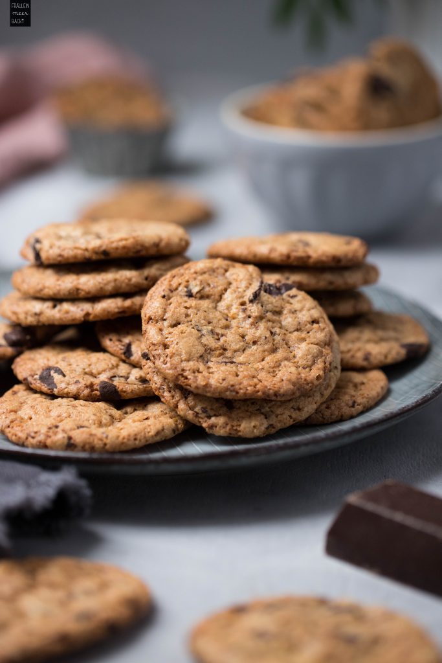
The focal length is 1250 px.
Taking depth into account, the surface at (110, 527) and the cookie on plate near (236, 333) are 9 centimeters apart.
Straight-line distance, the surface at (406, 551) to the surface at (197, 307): 12 centimeters.
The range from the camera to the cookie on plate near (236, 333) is 47 centimeters.
